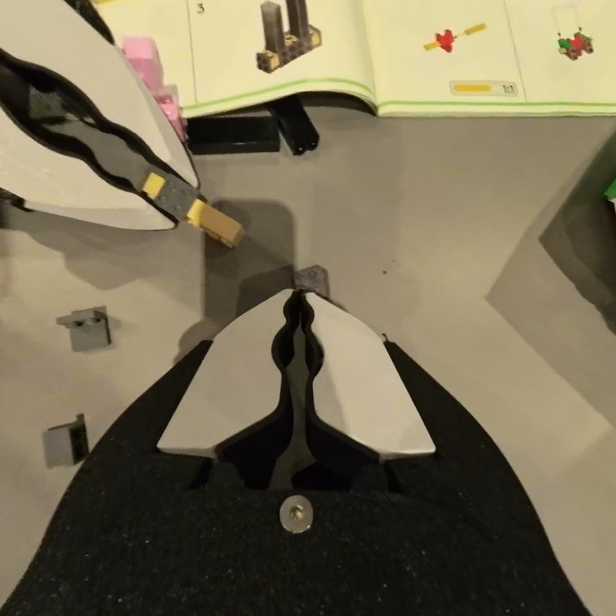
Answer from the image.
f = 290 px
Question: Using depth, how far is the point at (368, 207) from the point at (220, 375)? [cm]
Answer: 13.3 centimeters

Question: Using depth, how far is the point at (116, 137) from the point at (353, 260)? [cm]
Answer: 14.4 centimeters

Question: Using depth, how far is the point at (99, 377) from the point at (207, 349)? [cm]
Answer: 8.5 centimeters

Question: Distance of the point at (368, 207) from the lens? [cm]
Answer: 17.0 centimeters

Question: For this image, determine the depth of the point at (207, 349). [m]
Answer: 0.090 meters

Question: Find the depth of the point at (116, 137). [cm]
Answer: 15.4 centimeters

